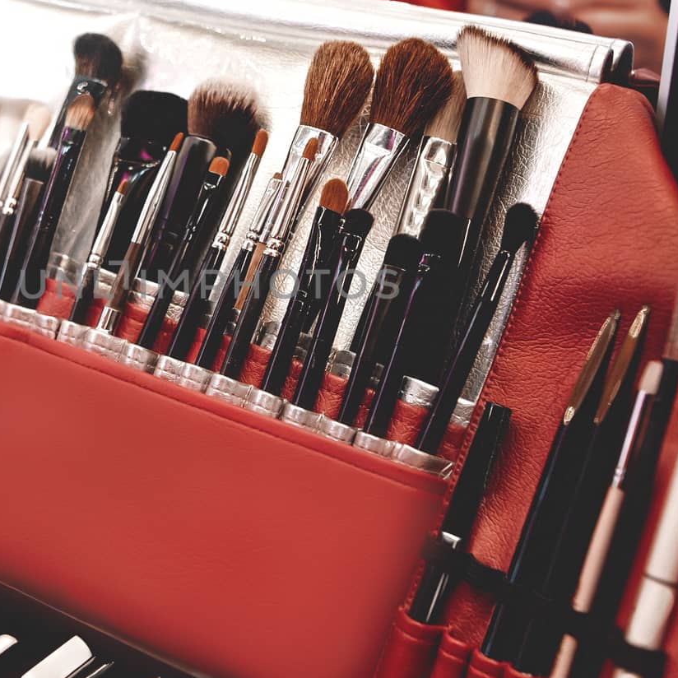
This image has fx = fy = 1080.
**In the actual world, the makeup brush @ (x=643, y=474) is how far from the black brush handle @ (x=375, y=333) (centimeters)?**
I'd say 8.6 cm.

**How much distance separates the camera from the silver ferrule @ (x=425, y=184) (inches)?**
About 13.3 in.

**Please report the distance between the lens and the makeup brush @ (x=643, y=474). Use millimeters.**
275 mm.

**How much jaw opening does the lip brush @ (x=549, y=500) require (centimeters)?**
Best guess: 0.9 cm.

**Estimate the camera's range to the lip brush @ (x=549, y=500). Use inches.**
The lip brush @ (x=549, y=500) sits about 11.5 in away.

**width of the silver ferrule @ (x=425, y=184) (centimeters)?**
Something like 1.1 cm.

